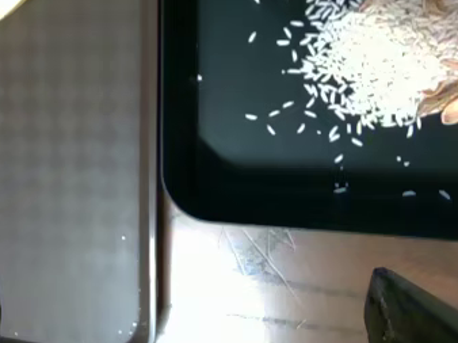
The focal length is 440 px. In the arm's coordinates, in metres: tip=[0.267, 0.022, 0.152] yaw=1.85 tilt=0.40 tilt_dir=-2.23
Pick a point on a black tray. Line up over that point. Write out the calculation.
Black tray: pixel (245, 176)
Going straight down, the gripper lands at: (243, 179)
Offset right in the picture ≈ 0.002 m
Offset up in the picture ≈ 0.002 m
Picture right, in the arm's axes = (cos(yaw), sin(yaw)) = (cos(1.85), sin(1.85)) = (-0.276, 0.961)
Picture up, in the arm's axes = (-sin(yaw), cos(yaw)) = (-0.961, -0.276)
Move = offset right × picture right + offset up × picture up = 0.002 × (-0.276, 0.961) + 0.002 × (-0.961, -0.276) = (-0.002, 0.001) m
Goal = tip + move = (0.267, 0.022) + (-0.002, 0.001) = (0.265, 0.023) m
Distance to move = √((-0.002)² + 0.001²) = 0.002 m
Lined up already (within 0.02 m)? 0.002 < 0.02, so yes
